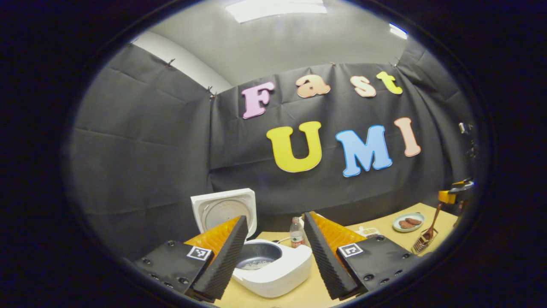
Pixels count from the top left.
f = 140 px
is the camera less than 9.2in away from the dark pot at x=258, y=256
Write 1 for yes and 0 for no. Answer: 0
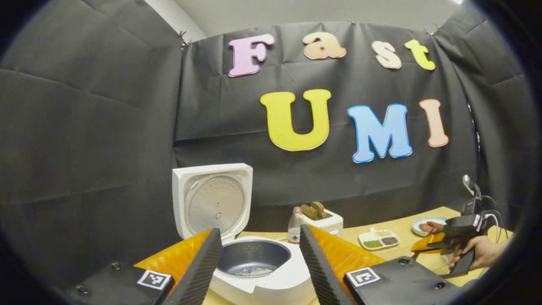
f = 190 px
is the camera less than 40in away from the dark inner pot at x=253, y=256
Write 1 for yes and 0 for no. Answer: 1
